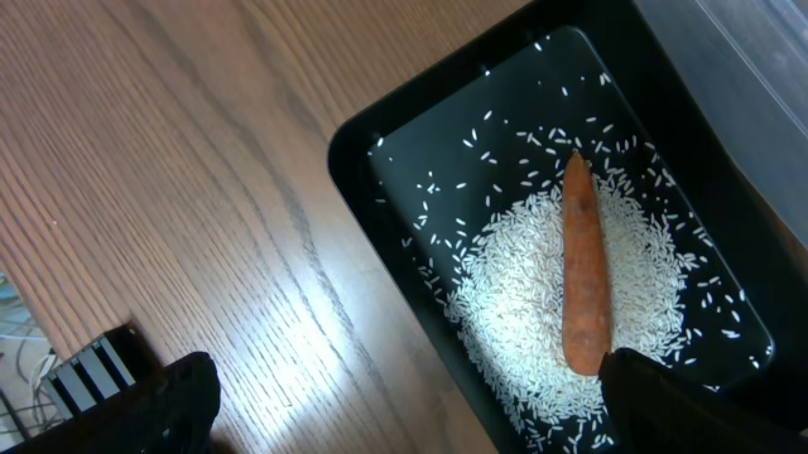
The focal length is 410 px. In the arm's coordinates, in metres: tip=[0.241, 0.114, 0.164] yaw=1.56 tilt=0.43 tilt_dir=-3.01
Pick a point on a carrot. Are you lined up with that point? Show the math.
Carrot: pixel (587, 300)
Where the gripper would land: (422, 272)
Gap right in the picture ~ 0.095 m
Gap up in the picture ~ -0.011 m
Picture right, in the arm's axes = (cos(yaw), sin(yaw)) = (cos(1.56), sin(1.56)) = (0.011, 1.000)
Picture up, in the arm's axes = (-sin(yaw), cos(yaw)) = (-1.000, 0.011)
Move = gap right * picture right + gap up * picture up = 0.095 * (0.011, 1.000) + (-0.011) * (-1.000, 0.011) = (0.012, 0.095) m
Target = tip + move = (0.241, 0.114) + (0.012, 0.095) = (0.253, 0.209) m
Length of the move = sqrt(0.012**2 + 0.095**2) = 0.096 m
Lined up (within 0.02 m)? 0.096 >= 0.02, so no
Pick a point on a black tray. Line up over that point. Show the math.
Black tray: pixel (607, 20)
Where the gripper would land: (422, 272)
Gap right in the picture ~ 0.104 m
Gap up in the picture ~ 0.149 m
Picture right, in the arm's axes = (cos(yaw), sin(yaw)) = (cos(1.56), sin(1.56)) = (0.011, 1.000)
Picture up, in the arm's axes = (-sin(yaw), cos(yaw)) = (-1.000, 0.011)
Move = gap right * picture right + gap up * picture up = 0.104 * (0.011, 1.000) + 0.149 * (-1.000, 0.011) = (-0.148, 0.106) m
Target = tip + move = (0.241, 0.114) + (-0.148, 0.106) = (0.093, 0.220) m
Length of the move = sqrt((-0.148)**2 + 0.106**2) = 0.182 m
Already lined up (within 0.02 m)? 0.182 >= 0.02, so no
